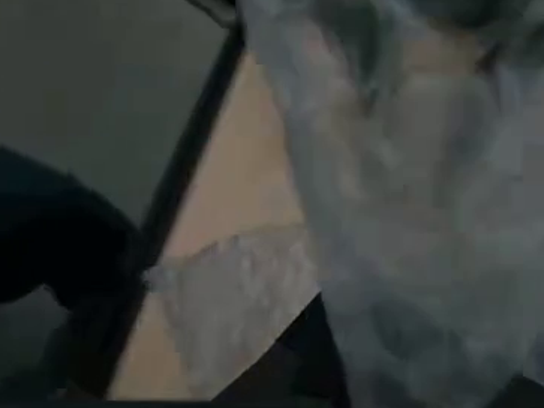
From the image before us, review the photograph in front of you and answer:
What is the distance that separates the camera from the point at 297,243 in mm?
305

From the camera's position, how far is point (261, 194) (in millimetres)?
337

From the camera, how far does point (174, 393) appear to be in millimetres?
253

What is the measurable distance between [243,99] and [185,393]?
0.24m

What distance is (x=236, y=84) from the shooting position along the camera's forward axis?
1.351ft

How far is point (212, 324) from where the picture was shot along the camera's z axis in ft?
0.90

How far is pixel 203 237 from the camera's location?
0.31 m

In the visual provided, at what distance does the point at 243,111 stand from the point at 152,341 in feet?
0.64

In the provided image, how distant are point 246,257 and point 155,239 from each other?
61 mm

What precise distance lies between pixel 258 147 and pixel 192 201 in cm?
6.7

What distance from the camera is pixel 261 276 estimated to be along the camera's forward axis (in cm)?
29.2

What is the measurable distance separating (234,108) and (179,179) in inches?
3.25

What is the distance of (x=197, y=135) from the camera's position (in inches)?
14.71

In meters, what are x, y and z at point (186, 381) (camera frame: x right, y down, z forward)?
(-0.044, 0.093, 0.256)

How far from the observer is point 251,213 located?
327 millimetres

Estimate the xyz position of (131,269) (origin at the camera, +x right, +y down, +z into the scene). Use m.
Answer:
(-0.084, 0.039, 0.299)

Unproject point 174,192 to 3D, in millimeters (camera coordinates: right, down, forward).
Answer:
(-66, -8, 338)
